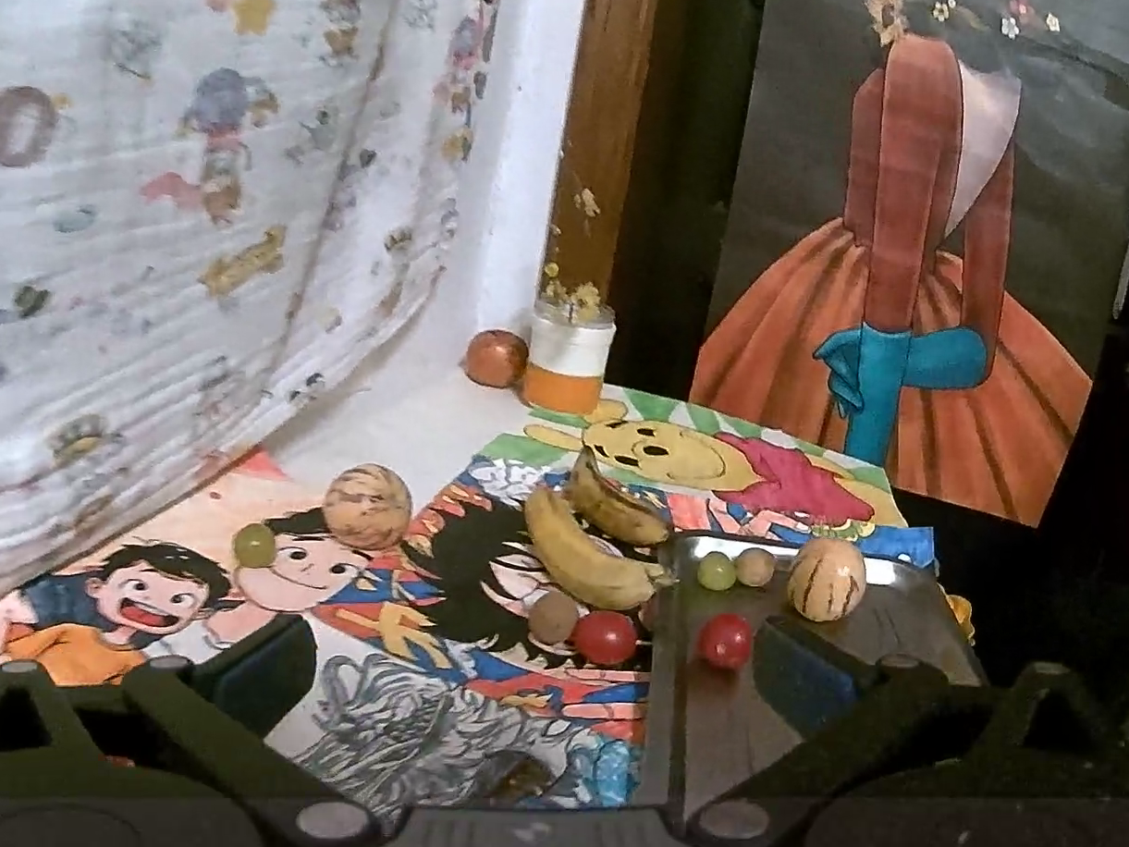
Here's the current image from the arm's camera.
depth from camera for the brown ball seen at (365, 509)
38.4 centimetres

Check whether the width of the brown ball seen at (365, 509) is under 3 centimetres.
No

